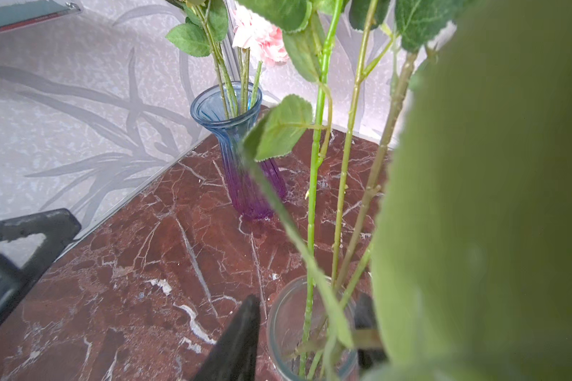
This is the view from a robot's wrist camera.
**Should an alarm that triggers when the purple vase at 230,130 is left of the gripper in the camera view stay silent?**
no

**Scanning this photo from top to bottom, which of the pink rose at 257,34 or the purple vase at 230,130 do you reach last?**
the purple vase

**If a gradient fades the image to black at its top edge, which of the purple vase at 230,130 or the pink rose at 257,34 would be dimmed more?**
the pink rose

